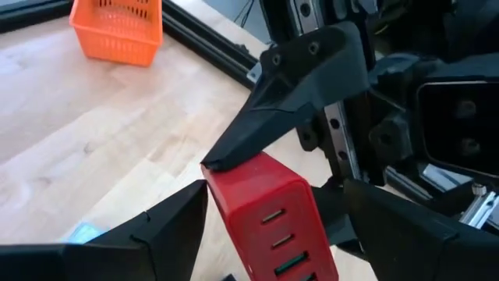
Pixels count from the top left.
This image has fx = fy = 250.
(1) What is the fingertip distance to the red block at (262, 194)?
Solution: I'd put it at 3.6 cm.
